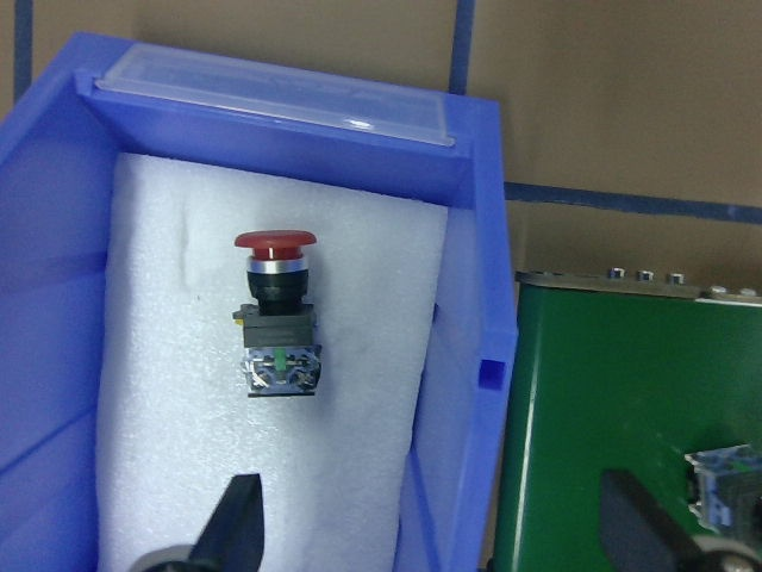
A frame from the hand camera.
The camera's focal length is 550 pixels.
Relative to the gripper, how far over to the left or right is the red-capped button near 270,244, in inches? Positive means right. -2.5
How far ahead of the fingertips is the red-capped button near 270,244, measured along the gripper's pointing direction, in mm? 96
